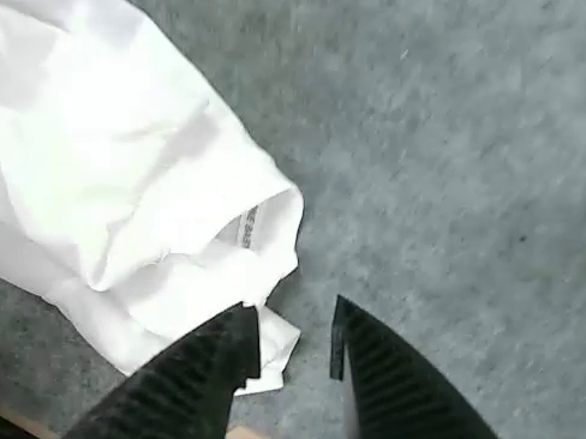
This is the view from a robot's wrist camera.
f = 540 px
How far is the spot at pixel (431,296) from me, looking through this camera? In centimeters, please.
25.8 centimeters.
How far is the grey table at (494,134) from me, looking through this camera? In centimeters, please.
24.6 centimeters.
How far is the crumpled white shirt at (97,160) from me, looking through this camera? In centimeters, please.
25.3 centimeters.
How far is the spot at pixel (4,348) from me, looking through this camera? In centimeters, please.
26.8 centimeters.
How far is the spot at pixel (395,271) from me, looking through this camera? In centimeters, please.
25.7 centimeters.
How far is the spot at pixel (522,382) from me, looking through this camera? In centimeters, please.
26.2 centimeters.
